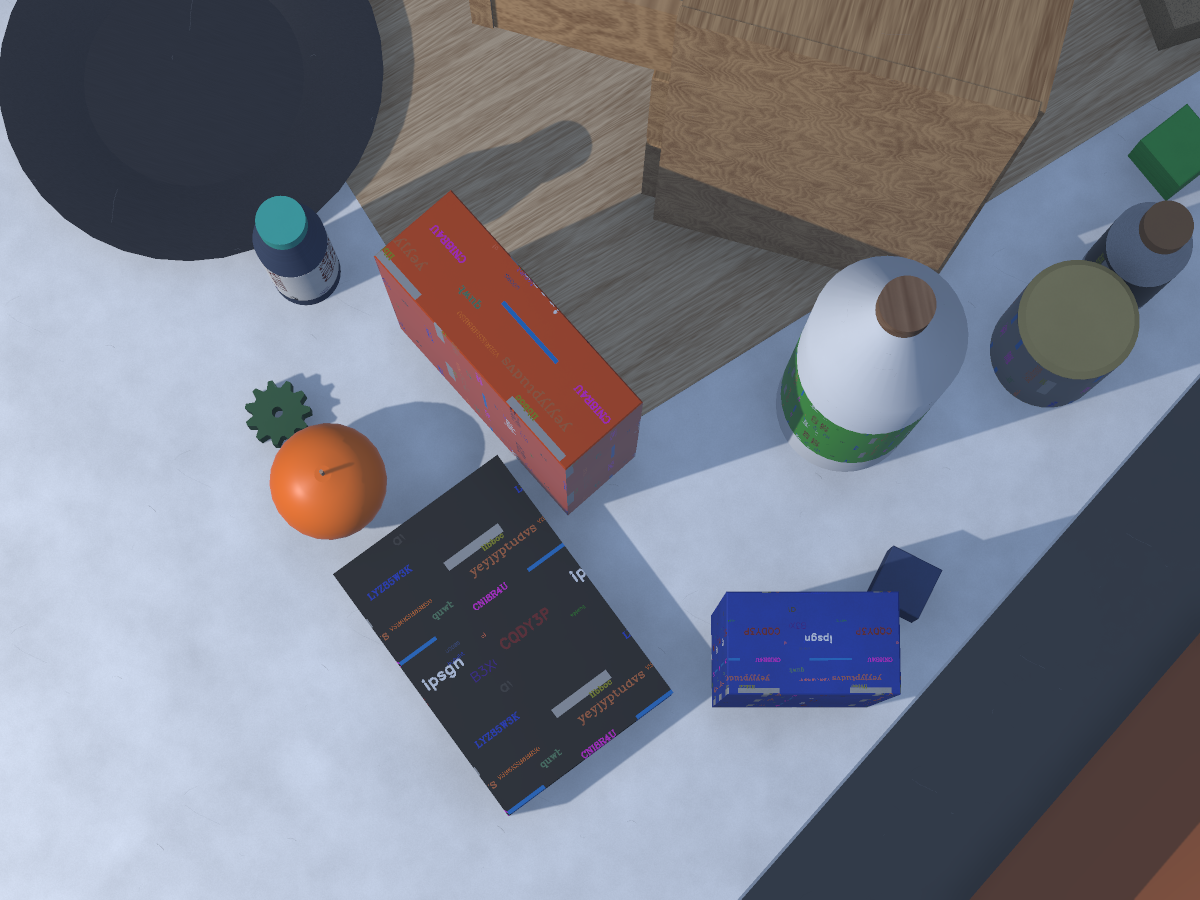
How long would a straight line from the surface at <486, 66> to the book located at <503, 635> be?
~0.38 m
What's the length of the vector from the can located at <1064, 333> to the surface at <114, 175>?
~0.62 m
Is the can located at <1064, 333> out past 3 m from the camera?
no
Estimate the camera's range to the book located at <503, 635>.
~1.50 m
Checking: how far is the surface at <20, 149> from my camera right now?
~1.56 m
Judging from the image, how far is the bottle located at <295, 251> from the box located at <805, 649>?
~0.39 m
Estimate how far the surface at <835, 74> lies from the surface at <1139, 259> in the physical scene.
~0.34 m
